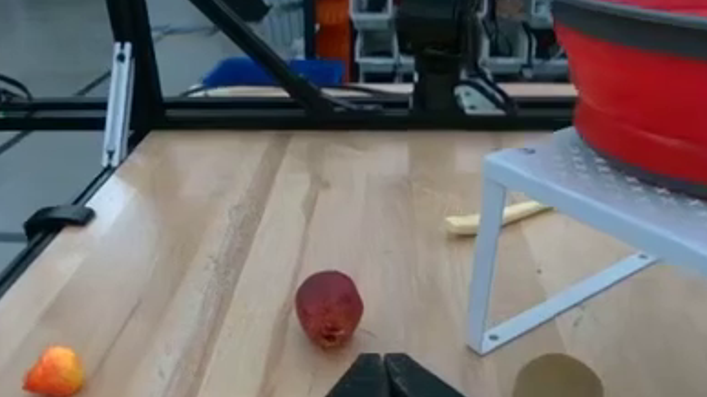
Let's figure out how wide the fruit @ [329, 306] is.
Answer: roughly 4.2 centimeters
